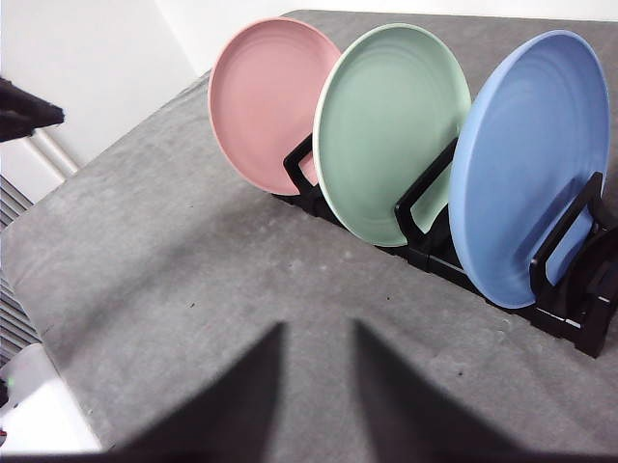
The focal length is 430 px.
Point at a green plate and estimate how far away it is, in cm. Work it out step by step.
Location: (393, 103)
Opposite edges: (339, 219), (427, 32)
Size in the image = √((427 - 339)² + (219 - 32)²) = 207 px
Actual size ≈ 18.8 cm
Depth = focal length × actual size / size in the image = 430 × 18.8 / 207 = 39.1 cm
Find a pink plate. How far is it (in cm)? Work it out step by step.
Location: (268, 74)
Opposite edges: (241, 175), (288, 20)
Size in the image = √((288 - 241)² + (175 - 20)²) = 162 px
Actual size ≈ 18.6 cm
Depth = focal length × actual size / size in the image = 430 × 18.6 / 162 = 49.4 cm
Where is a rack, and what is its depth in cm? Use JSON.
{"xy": [574, 309], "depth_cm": 33.7}
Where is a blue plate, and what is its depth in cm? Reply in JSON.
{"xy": [533, 144], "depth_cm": 34.2}
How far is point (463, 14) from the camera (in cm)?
73.6
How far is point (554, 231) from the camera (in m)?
0.33
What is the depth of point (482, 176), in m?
0.32
